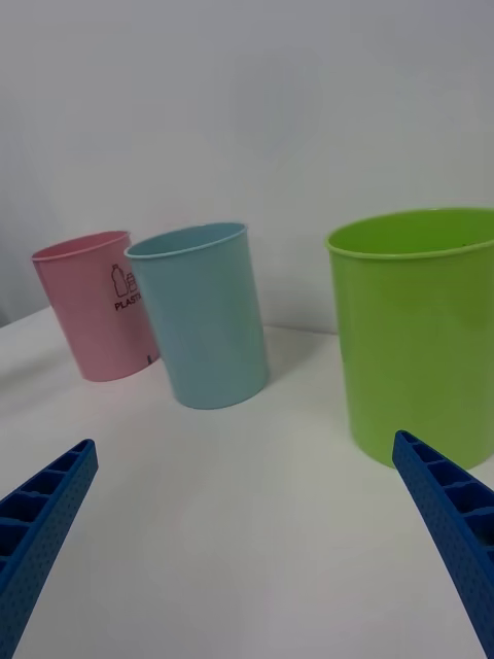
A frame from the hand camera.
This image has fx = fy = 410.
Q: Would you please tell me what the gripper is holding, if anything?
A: The gripper is open and isn't holding anything.
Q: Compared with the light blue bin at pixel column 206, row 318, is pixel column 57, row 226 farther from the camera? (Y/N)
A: Y.
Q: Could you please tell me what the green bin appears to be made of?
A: Smooth plastic
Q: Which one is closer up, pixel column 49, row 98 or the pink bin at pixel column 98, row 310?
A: The pink bin at pixel column 98, row 310.
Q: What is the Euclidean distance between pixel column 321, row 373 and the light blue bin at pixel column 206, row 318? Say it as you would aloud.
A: Seven inches.
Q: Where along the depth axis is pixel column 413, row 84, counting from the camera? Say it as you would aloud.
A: Seventeen inches.
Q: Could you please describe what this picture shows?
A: Three open bins, one pink, one light blue and one green, stand on a white surface in front of a pale wall, with two dark blue gripper fingers visible at the lower edges.
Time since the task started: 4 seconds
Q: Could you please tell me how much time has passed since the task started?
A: 4 seconds
